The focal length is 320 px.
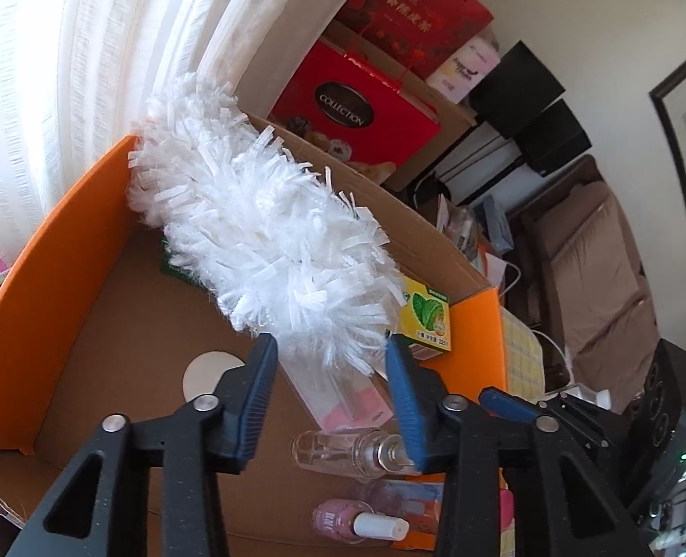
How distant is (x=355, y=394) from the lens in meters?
0.239

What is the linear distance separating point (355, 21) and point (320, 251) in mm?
539

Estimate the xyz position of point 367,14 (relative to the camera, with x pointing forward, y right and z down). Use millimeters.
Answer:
(416, 49, -460)

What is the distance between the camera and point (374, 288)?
0.419 ft

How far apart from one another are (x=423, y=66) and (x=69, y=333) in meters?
0.643

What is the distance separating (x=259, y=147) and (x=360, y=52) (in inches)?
18.96

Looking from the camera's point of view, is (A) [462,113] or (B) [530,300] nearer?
(A) [462,113]

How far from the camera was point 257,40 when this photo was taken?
188mm

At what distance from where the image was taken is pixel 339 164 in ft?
0.710

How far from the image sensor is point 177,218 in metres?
0.134

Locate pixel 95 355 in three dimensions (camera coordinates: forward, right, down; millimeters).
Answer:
(147, -150, 49)

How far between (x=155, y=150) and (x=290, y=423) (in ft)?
0.624

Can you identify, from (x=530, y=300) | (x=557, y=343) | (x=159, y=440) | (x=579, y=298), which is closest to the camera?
(x=159, y=440)

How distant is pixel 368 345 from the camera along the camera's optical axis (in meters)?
0.130

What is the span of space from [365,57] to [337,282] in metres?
0.532

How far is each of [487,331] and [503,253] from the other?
0.835 metres

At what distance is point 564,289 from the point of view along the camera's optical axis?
0.875 metres

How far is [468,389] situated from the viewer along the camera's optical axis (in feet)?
0.776

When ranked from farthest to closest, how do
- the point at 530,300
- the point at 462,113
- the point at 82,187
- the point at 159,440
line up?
1. the point at 530,300
2. the point at 462,113
3. the point at 82,187
4. the point at 159,440

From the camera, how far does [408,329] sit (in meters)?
0.231

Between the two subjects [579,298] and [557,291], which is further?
[579,298]

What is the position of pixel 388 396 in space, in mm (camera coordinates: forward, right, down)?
(260, 40, 102)

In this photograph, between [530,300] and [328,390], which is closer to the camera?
[328,390]
